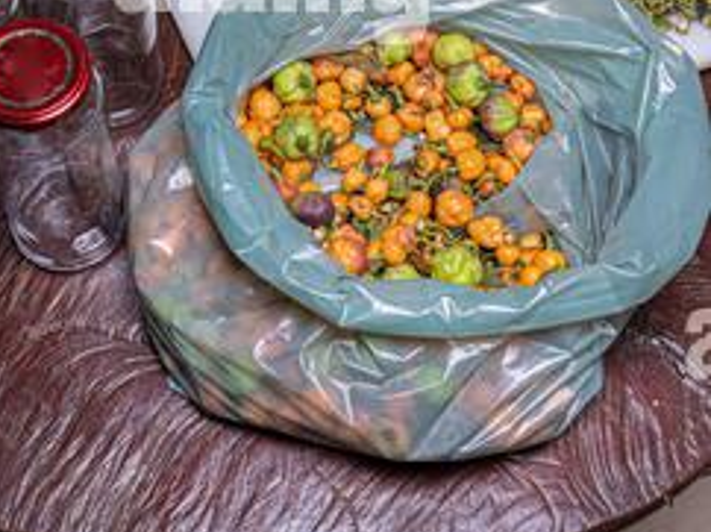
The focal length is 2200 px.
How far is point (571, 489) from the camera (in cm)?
117.0
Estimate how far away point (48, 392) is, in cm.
120.9
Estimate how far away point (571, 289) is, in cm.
112.3
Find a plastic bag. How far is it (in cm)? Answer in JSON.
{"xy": [330, 362], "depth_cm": 113.9}
